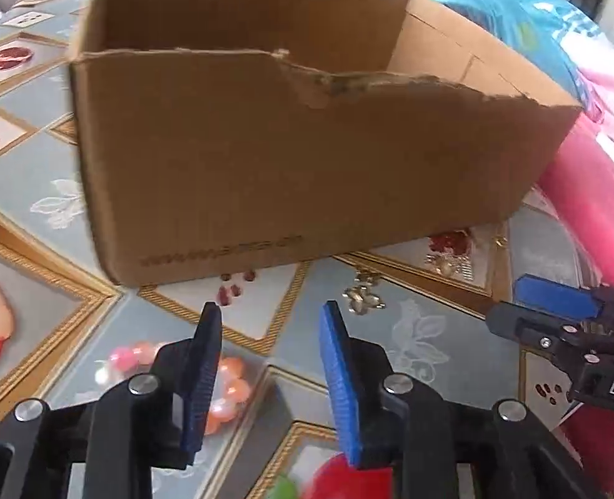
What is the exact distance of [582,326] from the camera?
14.9cm

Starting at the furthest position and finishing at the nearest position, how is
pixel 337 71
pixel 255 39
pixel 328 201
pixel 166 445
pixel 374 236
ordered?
pixel 337 71 > pixel 255 39 > pixel 374 236 > pixel 328 201 > pixel 166 445

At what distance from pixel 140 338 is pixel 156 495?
6.9cm

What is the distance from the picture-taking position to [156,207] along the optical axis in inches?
5.16

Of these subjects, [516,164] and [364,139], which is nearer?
[364,139]

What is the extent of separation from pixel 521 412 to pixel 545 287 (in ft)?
0.572

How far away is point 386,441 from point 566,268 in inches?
10.98

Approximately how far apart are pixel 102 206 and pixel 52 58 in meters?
0.286

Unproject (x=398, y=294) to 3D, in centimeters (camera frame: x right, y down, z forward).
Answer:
(5.1, 2.5, 20.9)

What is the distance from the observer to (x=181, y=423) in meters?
0.072

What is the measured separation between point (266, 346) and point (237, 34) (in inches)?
10.34

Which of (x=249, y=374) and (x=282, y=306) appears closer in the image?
(x=249, y=374)

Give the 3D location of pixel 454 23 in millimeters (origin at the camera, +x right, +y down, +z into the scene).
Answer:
(140, -200, 286)

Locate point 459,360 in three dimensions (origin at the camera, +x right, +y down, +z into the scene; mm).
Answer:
(83, 61, 191)

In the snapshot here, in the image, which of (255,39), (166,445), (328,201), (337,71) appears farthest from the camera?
(337,71)

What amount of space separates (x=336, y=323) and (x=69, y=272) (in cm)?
13.3

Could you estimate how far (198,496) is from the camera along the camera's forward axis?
119mm

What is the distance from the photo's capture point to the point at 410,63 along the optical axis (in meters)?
0.352

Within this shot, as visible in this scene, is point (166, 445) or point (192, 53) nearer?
point (166, 445)

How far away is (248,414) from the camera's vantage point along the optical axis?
0.147 metres

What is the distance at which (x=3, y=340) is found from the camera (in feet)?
0.415

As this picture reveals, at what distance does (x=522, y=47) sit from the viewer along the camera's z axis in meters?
0.475

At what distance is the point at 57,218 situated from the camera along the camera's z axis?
176mm
